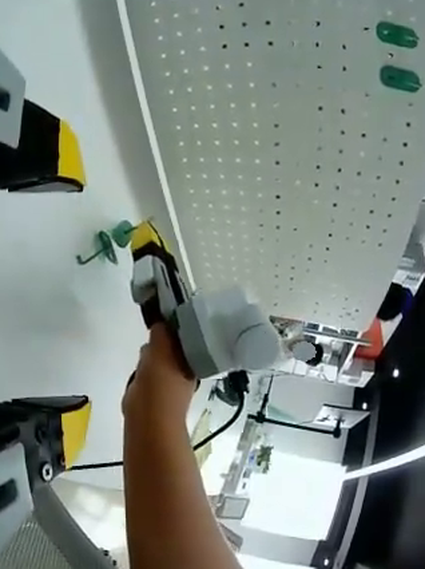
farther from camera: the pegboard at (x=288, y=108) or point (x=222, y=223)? point (x=222, y=223)
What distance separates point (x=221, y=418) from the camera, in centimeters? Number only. 106.1
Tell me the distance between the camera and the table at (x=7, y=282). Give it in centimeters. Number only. 20.3
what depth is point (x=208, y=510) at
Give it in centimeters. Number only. 16.5
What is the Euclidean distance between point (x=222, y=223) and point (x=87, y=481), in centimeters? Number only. 45.7
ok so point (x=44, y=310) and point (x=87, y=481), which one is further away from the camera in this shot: point (x=87, y=481)
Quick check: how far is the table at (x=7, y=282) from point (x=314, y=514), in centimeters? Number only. 600.1
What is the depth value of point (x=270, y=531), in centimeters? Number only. 364.2
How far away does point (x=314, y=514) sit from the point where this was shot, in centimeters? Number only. 376.7
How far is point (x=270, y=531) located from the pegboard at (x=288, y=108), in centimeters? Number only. 587.3
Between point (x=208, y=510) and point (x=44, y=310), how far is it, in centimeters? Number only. 23.6
